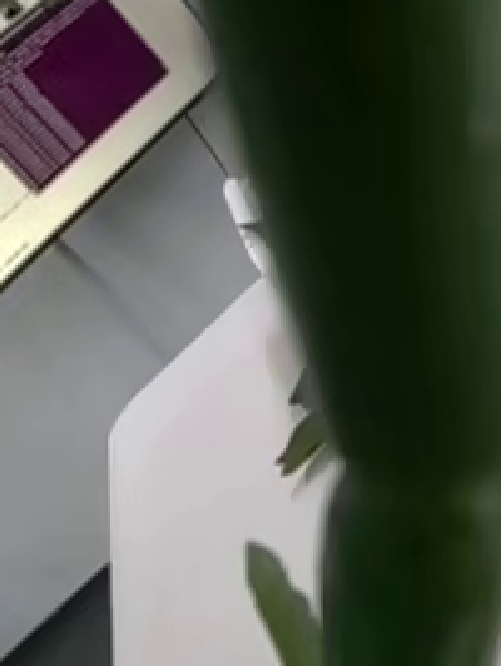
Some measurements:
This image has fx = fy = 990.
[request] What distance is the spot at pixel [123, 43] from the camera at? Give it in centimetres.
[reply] 210.1
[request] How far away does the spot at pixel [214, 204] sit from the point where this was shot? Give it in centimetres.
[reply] 232.0
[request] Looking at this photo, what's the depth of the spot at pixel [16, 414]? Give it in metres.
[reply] 2.404
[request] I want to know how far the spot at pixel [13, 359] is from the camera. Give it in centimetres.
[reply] 235.2
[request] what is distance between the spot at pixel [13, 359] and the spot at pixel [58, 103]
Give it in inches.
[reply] 25.2
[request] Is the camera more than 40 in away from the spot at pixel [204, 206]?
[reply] yes
